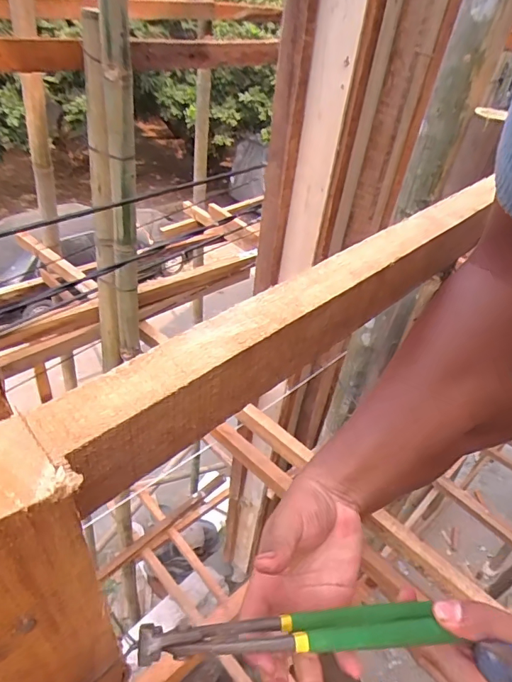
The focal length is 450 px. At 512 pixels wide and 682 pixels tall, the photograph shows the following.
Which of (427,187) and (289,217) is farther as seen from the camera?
(289,217)

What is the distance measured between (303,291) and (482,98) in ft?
1.569

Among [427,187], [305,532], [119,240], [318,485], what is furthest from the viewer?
[119,240]

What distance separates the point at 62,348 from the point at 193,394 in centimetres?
126.4

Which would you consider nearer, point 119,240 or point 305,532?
point 305,532

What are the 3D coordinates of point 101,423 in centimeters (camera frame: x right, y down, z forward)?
(-7.1, 3.8, 20.4)

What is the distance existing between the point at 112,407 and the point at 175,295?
1379 millimetres

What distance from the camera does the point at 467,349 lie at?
0.378m

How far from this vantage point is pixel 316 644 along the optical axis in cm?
27.4

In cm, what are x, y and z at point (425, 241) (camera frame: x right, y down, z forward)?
(14.4, -8.5, 38.1)

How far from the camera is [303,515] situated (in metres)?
0.354

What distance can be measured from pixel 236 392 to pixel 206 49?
43.73 inches

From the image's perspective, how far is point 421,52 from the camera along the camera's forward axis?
1.025 meters

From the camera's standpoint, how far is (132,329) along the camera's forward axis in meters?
1.365

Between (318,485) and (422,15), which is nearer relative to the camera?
(318,485)

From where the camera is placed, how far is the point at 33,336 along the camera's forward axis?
1.275m

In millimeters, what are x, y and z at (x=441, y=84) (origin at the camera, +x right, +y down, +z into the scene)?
(244, -338, 589)

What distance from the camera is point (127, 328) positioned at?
134.3 centimetres

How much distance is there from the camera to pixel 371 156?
3.690 feet

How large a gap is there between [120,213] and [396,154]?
728 mm

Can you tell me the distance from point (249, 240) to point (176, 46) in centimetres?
89.1

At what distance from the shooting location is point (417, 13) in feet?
3.116

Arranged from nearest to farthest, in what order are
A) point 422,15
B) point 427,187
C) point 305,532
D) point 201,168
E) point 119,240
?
point 305,532 < point 427,187 < point 422,15 < point 119,240 < point 201,168
